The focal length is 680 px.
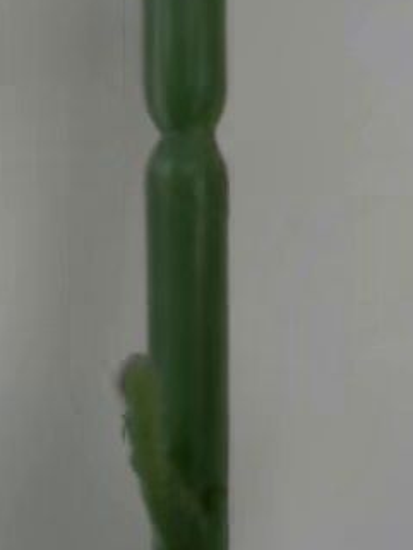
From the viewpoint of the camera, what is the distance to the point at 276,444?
27.2 cm

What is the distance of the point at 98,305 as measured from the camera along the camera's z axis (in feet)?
0.96

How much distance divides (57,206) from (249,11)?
0.12m

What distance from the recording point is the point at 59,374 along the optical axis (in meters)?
0.30

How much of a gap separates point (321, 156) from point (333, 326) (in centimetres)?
6.7

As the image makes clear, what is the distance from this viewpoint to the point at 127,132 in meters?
0.29

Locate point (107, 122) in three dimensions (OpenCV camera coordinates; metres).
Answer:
(-0.043, -0.066, 0.294)

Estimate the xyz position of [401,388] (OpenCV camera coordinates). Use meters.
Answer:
(0.076, 0.044, 0.260)

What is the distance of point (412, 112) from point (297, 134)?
44 millimetres

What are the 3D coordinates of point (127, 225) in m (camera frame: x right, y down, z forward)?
(-0.034, -0.021, 0.290)

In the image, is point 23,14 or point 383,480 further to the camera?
point 23,14

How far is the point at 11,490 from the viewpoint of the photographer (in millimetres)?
302

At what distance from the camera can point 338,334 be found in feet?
0.88

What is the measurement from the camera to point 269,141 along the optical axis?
27.6cm

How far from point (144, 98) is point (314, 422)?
0.483ft

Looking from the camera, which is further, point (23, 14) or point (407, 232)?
point (23, 14)

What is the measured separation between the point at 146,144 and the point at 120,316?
0.07m

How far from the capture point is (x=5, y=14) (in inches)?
12.10

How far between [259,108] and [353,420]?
13.1 centimetres

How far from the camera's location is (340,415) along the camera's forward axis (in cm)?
26.6
